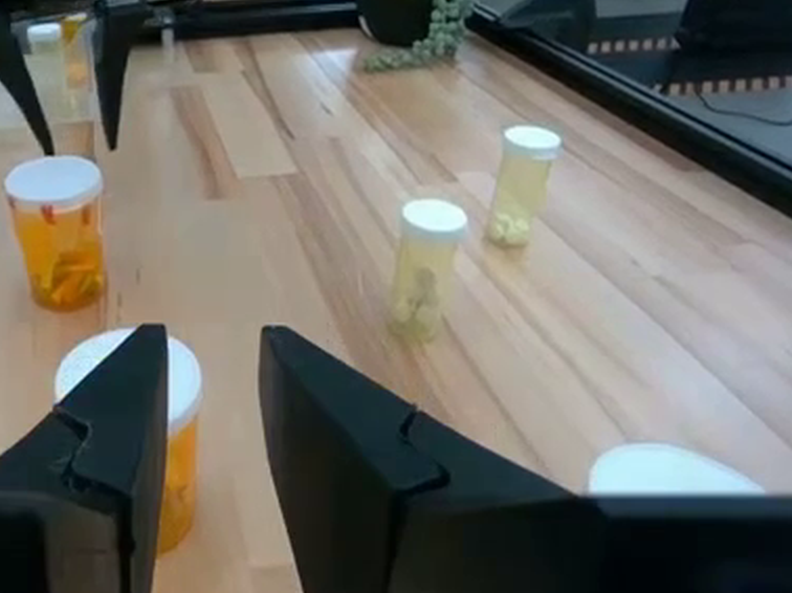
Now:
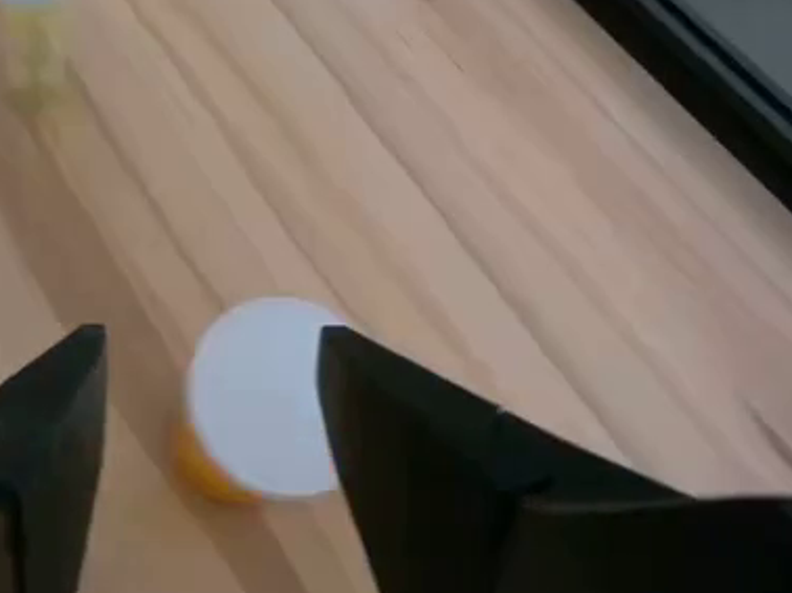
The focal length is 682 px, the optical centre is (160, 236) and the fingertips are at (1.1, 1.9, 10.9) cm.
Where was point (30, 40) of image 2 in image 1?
[416, 286]
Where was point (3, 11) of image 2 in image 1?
[404, 251]
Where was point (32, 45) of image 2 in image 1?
[418, 290]
